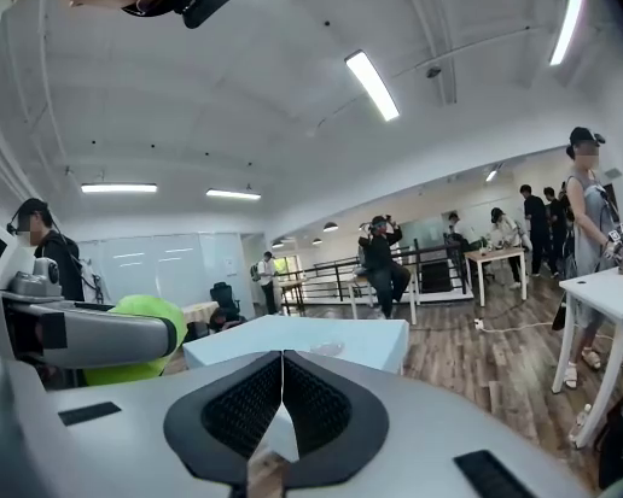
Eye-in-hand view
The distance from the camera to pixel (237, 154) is 3.133 meters.
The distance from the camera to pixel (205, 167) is 3.110 meters.
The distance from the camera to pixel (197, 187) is 3.553 meters.
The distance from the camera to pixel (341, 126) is 3.031 meters.
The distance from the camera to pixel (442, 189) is 4.964 meters.
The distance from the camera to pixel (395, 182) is 3.025 meters.
